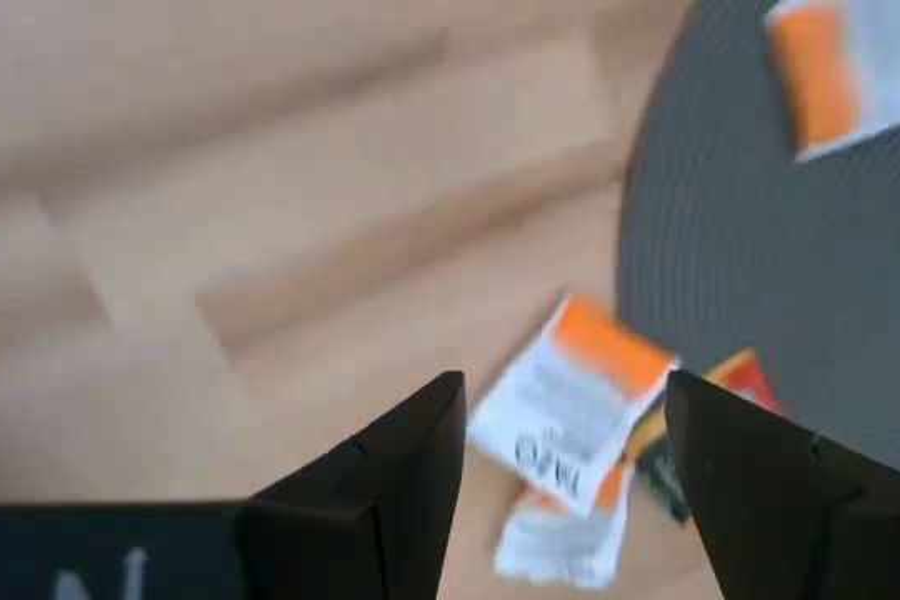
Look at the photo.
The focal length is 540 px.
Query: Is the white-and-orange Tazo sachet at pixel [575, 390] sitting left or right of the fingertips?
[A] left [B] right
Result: [B] right
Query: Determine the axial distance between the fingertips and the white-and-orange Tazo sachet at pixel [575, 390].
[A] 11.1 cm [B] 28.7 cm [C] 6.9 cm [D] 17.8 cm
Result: [A] 11.1 cm
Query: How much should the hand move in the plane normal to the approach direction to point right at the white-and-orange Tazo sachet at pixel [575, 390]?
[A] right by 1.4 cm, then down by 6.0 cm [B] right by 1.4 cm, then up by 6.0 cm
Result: [A] right by 1.4 cm, then down by 6.0 cm
